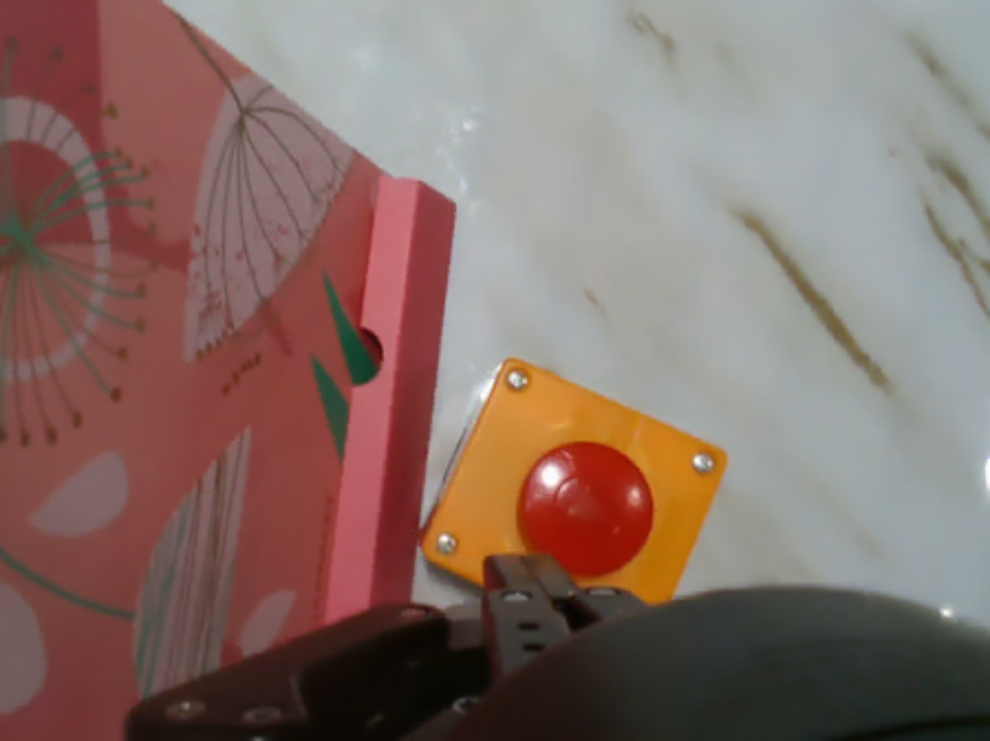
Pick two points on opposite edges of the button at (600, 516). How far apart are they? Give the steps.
Physical span: about 3.9 cm
Edges: (532, 472), (643, 544)
Span in the image = sqrt((643 - 532)^2 + (544 - 472)^2) = 132 px
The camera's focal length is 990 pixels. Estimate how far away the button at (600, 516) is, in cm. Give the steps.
Distance from the camera = focal length * physical span / span in the image = 990 * 3.9 / 132 = 29.2 cm
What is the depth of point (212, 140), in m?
0.28
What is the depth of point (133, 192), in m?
0.25
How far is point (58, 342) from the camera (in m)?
0.23
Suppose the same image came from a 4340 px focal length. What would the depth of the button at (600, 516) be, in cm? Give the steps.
Distance from the camera = focal length * physical span / span in the image = 4340 * 3.9 / 132 = 128.2 cm
